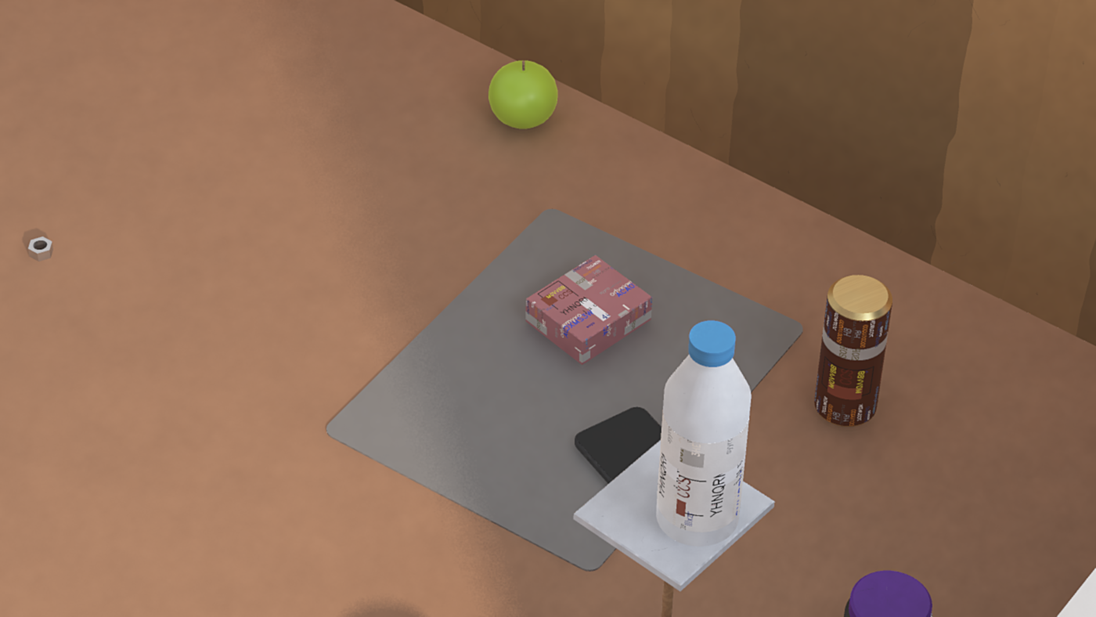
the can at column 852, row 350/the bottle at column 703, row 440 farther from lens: can
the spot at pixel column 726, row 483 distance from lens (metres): 1.81
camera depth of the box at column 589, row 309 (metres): 2.32
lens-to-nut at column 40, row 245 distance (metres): 2.41
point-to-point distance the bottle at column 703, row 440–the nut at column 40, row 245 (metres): 0.85
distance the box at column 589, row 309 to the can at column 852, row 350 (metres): 0.25
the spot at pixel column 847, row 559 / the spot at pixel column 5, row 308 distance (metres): 0.77
